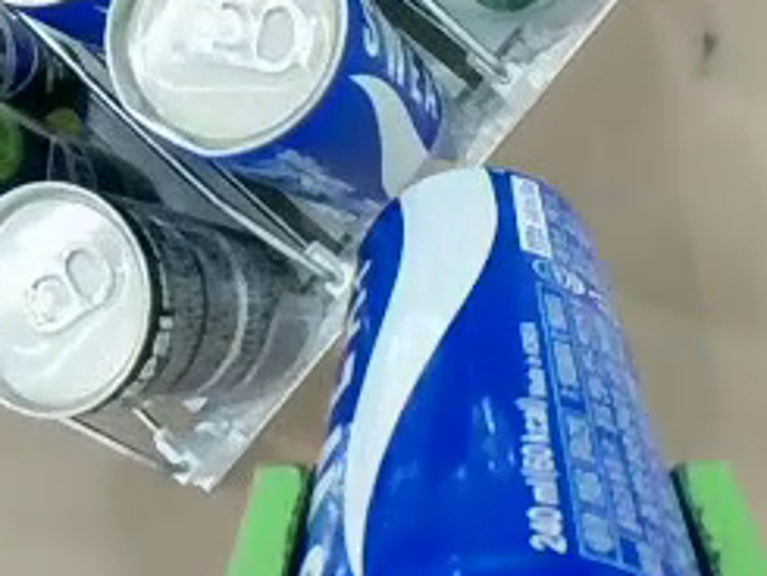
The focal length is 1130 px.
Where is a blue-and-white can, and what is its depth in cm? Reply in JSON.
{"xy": [489, 505], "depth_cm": 11.1}
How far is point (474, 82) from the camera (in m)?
0.353
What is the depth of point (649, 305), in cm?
34.3
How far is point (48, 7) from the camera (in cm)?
23.0
